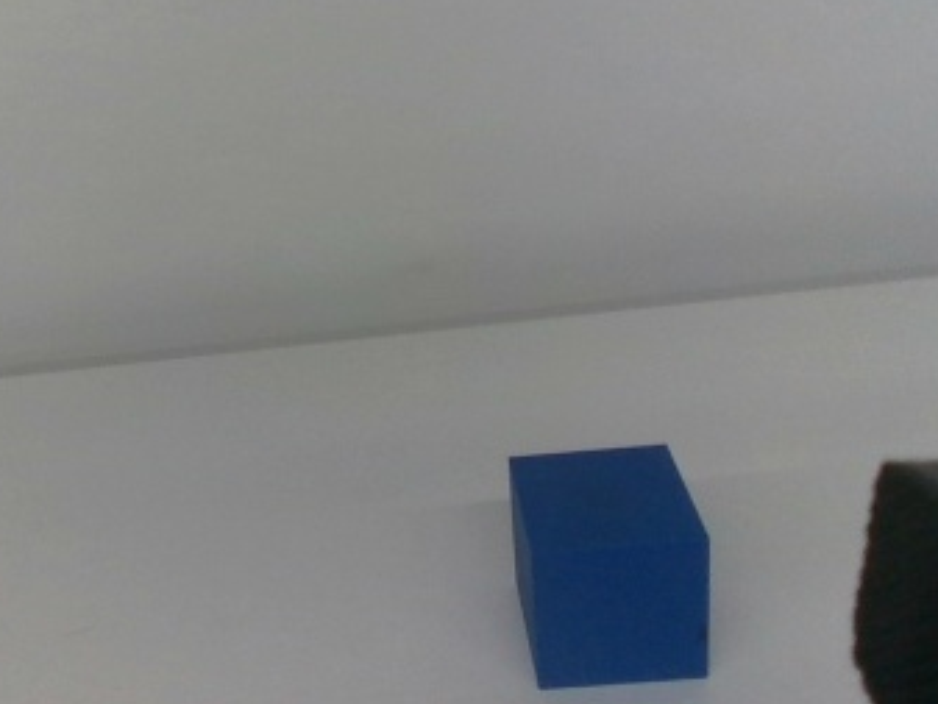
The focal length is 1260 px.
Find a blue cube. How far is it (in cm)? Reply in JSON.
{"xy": [608, 527], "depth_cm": 35.8}
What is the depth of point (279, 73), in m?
0.594
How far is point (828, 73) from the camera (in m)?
0.601
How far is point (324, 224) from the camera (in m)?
0.626
